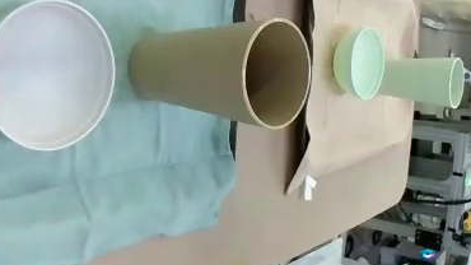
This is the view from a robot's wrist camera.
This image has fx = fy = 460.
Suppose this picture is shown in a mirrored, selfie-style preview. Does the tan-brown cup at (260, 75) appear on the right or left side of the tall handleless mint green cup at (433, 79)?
right

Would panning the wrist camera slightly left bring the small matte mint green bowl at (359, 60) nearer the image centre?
no

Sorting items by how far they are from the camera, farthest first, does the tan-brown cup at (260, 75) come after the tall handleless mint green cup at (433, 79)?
yes

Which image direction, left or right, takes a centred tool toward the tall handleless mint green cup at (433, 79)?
right

